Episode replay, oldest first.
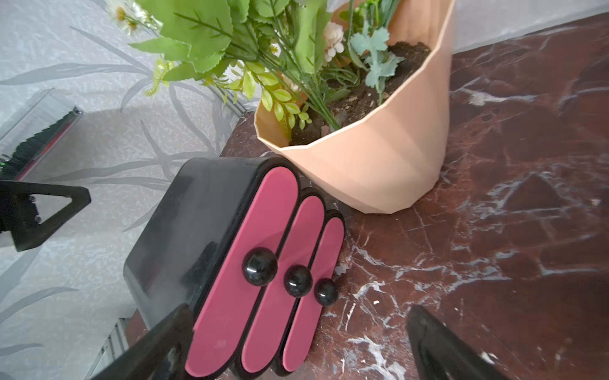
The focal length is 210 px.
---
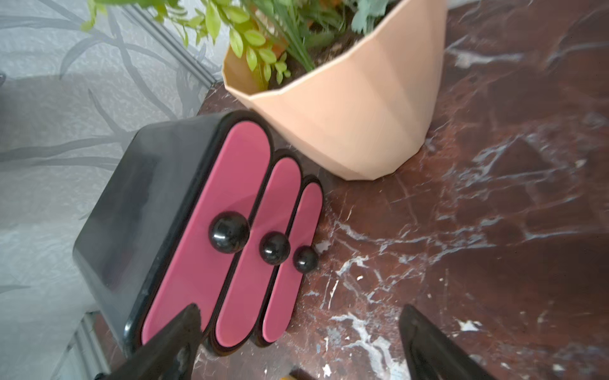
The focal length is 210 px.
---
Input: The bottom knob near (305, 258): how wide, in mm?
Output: 28 millimetres.
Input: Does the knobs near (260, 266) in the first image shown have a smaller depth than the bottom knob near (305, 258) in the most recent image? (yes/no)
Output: Yes.
